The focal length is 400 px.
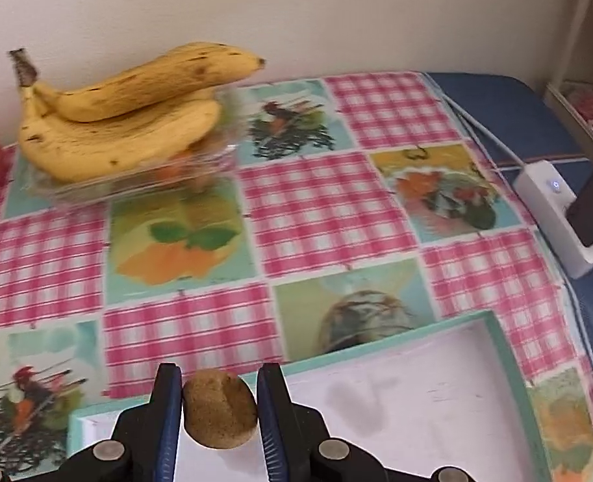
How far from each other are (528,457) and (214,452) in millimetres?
217

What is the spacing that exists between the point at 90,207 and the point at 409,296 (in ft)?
0.930

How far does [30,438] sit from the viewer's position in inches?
8.25

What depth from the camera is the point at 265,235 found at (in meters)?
0.308

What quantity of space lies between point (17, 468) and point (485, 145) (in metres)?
0.524

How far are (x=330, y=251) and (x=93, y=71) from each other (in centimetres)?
30.9

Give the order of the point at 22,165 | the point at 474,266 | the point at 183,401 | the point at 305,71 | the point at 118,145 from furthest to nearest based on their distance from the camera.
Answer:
the point at 305,71
the point at 22,165
the point at 474,266
the point at 118,145
the point at 183,401

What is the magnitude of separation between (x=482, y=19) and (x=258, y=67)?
336 millimetres

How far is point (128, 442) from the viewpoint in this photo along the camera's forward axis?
72 millimetres

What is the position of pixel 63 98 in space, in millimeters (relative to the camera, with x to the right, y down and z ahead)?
(-187, -125, 276)

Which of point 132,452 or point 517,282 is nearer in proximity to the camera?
point 132,452

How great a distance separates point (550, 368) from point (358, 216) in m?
0.205

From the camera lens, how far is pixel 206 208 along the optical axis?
325 mm

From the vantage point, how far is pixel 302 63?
43.1 centimetres

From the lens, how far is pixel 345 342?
0.267 m

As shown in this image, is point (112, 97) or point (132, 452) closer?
point (132, 452)

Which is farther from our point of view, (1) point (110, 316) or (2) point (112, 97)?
(2) point (112, 97)

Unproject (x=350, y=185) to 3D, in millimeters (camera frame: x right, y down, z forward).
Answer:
(48, -49, 347)

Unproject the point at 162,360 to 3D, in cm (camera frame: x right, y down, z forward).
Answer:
(-9.1, 8.2, 25.3)

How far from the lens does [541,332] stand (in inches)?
10.96

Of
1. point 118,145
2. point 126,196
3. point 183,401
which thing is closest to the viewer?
point 183,401

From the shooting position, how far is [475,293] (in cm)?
29.1

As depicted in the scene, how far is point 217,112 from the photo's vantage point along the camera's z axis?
31.6cm
